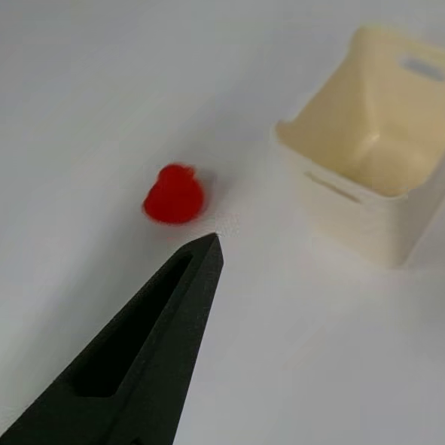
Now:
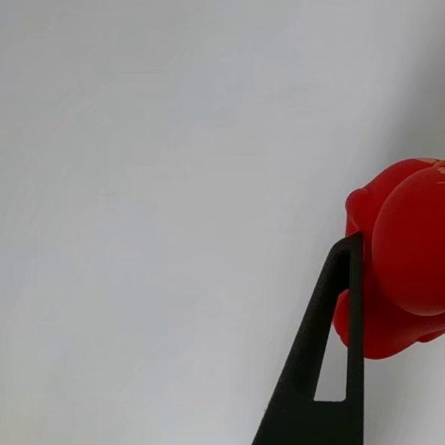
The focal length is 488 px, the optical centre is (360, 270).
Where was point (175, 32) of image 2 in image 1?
[117, 18]
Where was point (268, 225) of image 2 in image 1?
[131, 140]
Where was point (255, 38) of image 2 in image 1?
[168, 31]
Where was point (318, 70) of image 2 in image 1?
[202, 56]
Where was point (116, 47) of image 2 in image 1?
[74, 18]
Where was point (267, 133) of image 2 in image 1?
[153, 86]
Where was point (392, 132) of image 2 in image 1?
[235, 101]
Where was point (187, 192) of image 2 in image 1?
[85, 111]
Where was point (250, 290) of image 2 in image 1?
[102, 175]
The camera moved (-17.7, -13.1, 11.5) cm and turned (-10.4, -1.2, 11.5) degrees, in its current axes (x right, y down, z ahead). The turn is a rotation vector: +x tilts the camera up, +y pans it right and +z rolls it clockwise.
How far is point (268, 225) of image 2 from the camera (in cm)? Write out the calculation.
Same point in image 1: (131, 140)
Lens distortion: small
Without the rotation = (131, 140) rotated by (10.4, 1.2, -11.5) degrees = (99, 93)
Parallax in x = 99 - 268 = -169 px
Pixels from centre = 99 - 360 = -261 px
Depth = (focal length * move right - pixels from centre * move ahead) / parallax = (488 * (-17.7) - (-261) * 11.5) / (-169) = (-8637.6 - (-3001.5)) / (-169) = -5636.1 / (-169) = 33.3 cm
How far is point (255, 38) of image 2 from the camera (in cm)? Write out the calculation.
Same point in image 1: (168, 31)
Lens distortion: small
Without the rotation = (168, 31) rotated by (10.4, 1.2, -11.5) degrees = (103, -38)
Parallax in x = 103 - 255 = -152 px
Pixels from centre = 103 - 360 = -257 px
Depth = (focal length * move right - pixels from centre * move ahead) / parallax = (488 * (-17.7) - (-257) * 11.5) / (-152) = (-8637.6 - (-2955.5)) / (-152) = -5682.1 / (-152) = 37.4 cm
